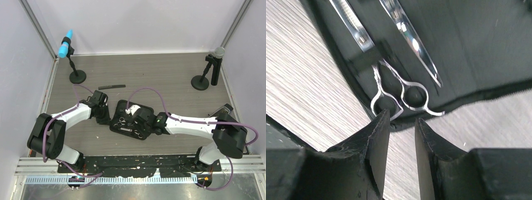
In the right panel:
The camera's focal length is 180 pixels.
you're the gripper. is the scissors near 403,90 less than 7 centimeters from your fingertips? Yes.
